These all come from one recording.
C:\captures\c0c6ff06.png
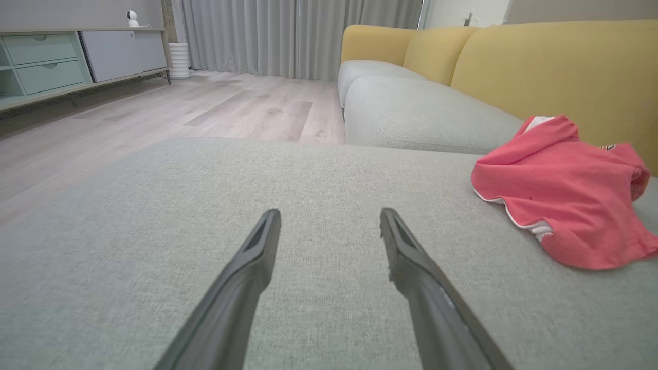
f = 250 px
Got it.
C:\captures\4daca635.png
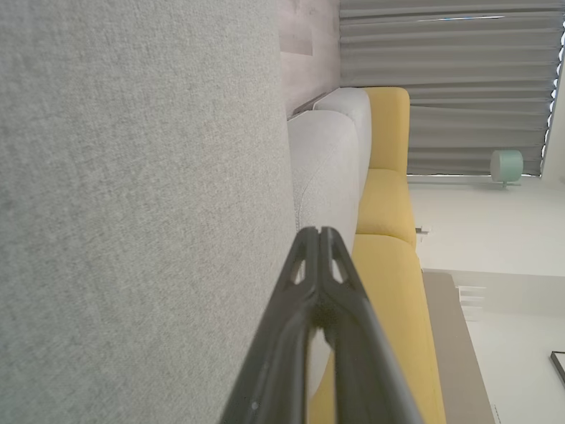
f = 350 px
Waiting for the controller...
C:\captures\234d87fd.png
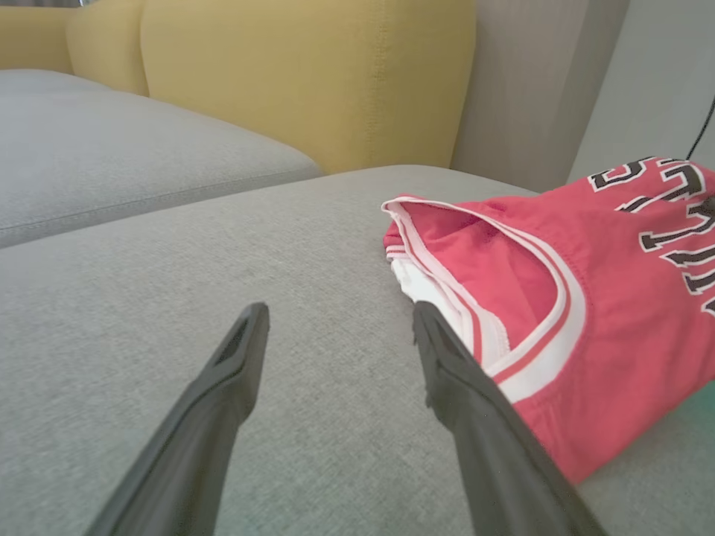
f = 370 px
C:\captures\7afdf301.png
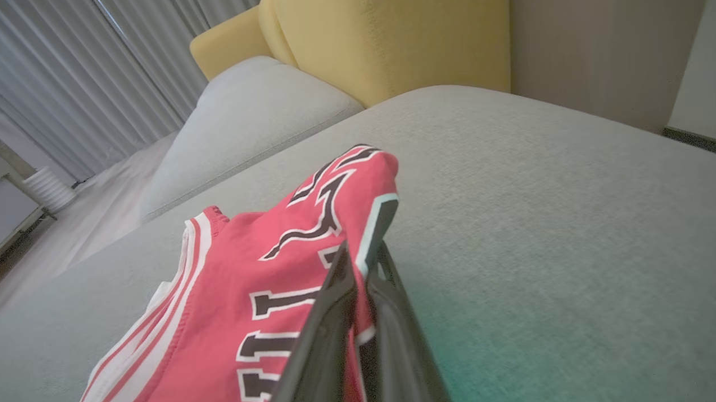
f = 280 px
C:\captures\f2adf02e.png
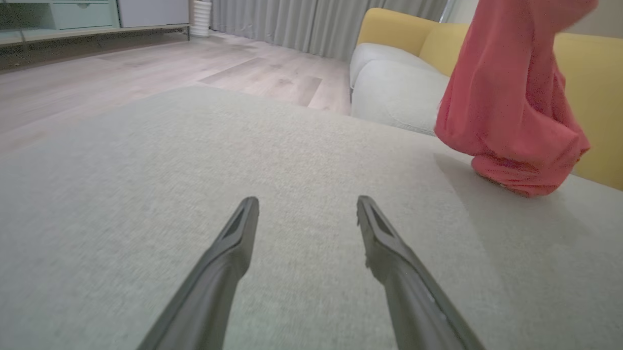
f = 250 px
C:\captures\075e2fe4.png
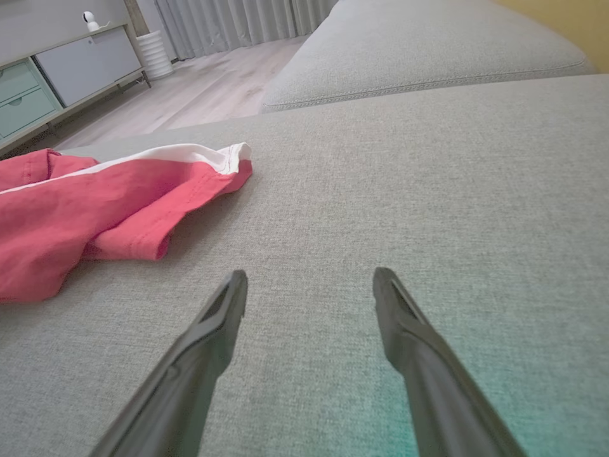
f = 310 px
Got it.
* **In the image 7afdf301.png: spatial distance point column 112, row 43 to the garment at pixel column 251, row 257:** 393.3 centimetres
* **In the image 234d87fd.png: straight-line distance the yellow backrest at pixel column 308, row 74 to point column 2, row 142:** 53.3 centimetres
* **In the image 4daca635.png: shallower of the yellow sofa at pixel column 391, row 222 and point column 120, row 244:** point column 120, row 244
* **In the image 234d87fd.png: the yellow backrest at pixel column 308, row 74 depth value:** 70.0 centimetres
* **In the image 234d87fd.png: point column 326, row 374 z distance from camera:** 16.5 centimetres
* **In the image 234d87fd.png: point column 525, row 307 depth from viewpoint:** 18.3 centimetres
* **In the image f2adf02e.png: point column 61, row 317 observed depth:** 12.2 centimetres
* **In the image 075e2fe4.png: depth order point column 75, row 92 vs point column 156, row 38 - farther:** point column 156, row 38
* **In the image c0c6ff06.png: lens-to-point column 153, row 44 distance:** 218.8 centimetres
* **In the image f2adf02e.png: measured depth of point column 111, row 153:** 23.5 centimetres
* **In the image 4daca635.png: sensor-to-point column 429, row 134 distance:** 351.4 centimetres
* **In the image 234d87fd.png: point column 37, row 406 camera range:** 13.2 centimetres
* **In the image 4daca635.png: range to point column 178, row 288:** 18.7 centimetres
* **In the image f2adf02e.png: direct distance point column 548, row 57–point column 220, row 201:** 33.8 centimetres
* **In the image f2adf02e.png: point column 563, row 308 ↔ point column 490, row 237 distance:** 7.1 centimetres
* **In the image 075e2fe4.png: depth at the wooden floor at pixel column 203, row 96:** 215.2 centimetres
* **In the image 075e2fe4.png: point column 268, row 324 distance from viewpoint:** 14.0 centimetres
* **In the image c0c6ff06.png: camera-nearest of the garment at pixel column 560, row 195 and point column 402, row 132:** the garment at pixel column 560, row 195
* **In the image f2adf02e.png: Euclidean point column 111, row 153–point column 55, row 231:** 9.9 centimetres
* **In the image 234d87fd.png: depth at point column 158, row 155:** 53.8 centimetres
